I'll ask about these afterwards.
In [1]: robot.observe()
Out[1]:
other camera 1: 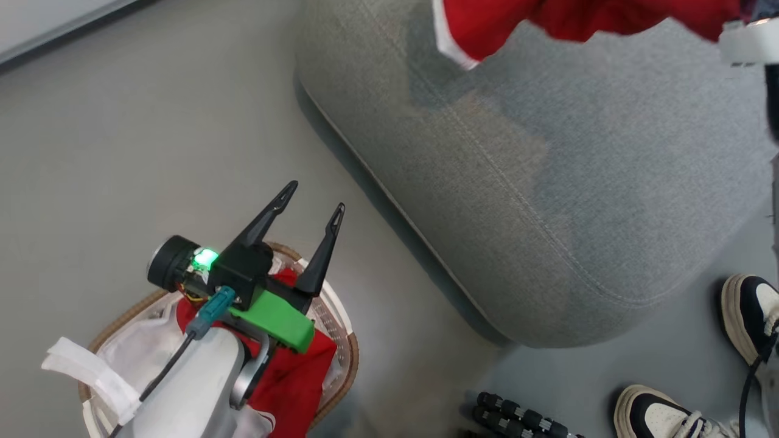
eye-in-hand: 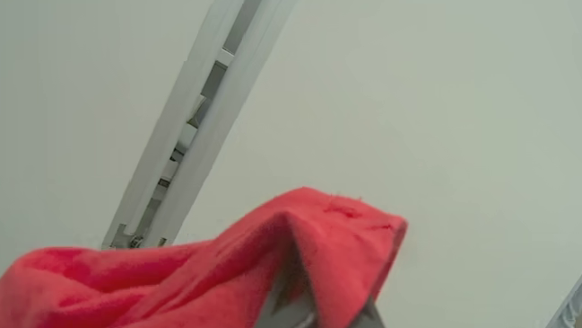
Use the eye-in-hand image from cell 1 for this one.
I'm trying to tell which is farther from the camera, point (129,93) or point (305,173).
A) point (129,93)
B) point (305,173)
B)
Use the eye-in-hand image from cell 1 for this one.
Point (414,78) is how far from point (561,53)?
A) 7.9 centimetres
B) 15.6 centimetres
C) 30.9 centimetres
C)
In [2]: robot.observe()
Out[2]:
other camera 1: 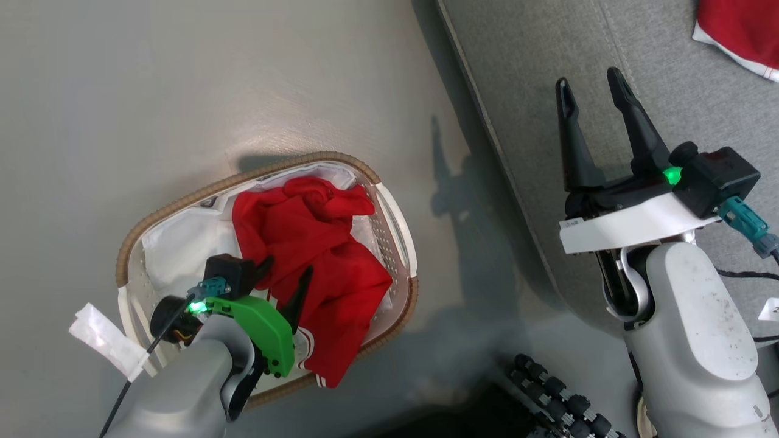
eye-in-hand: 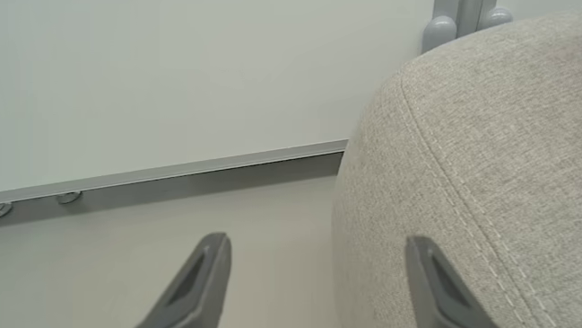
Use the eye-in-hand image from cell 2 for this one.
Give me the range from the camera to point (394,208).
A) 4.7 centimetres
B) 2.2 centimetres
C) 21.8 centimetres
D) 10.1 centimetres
C)
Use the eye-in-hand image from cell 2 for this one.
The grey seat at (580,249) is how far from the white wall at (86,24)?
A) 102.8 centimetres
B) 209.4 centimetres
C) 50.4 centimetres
C)
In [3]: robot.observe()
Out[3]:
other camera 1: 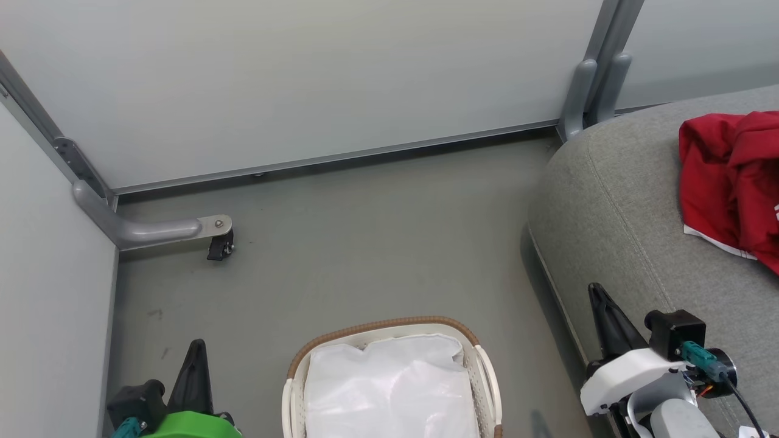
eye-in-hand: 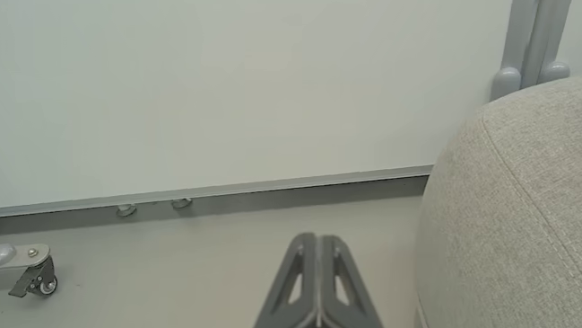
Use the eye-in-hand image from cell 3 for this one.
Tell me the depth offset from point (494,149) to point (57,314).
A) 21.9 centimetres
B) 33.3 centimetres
B)
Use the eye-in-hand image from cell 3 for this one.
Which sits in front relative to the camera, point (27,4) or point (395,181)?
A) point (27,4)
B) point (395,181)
A)
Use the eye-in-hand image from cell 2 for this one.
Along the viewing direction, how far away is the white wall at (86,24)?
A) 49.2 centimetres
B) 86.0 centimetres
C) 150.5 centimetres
A)
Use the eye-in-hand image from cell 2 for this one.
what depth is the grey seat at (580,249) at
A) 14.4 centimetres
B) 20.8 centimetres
A)
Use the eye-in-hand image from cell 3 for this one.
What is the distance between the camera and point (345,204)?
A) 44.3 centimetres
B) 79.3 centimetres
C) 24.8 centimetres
B)
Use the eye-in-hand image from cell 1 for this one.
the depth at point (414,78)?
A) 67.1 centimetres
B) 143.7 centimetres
A)
